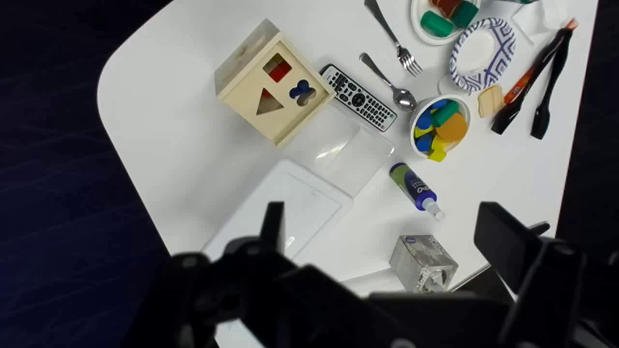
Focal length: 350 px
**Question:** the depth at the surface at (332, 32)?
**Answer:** The depth of the surface at (332, 32) is 26.5 in.

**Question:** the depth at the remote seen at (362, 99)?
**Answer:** The depth of the remote seen at (362, 99) is 28.9 in.

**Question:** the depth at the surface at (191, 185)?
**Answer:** The depth of the surface at (191, 185) is 30.2 in.

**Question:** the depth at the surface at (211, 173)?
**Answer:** The depth of the surface at (211, 173) is 30.0 in.

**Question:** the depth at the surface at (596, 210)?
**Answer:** The depth of the surface at (596, 210) is 93.6 in.

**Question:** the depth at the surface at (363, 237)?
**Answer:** The depth of the surface at (363, 237) is 38.3 in.

